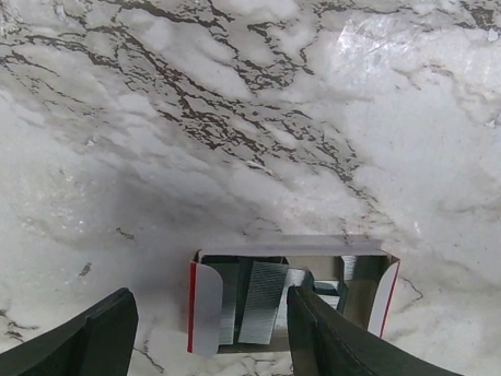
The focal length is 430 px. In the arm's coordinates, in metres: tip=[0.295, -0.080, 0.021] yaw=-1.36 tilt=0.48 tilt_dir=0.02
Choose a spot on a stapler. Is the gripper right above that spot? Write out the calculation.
Stapler: pixel (263, 301)
Going straight down, the gripper lands at: (210, 296)
Offset right in the picture ≈ 0.018 m
Offset up in the picture ≈ -0.003 m
Picture right, in the arm's axes = (cos(yaw), sin(yaw)) = (cos(-1.36), sin(-1.36)) = (0.209, -0.978)
Picture up, in the arm's axes = (-sin(yaw), cos(yaw)) = (0.978, 0.209)
Move = offset right · picture right + offset up · picture up = 0.018 · (0.209, -0.978) + (-0.003) · (0.978, 0.209) = (0.001, -0.018) m
New position = tip + move = (0.295, -0.080) + (0.001, -0.018) = (0.296, -0.098) m
Length of the move = √(0.001² + (-0.018)²) = 0.018 m
Lined up (within 0.02 m)? 0.018 < 0.02, so yes
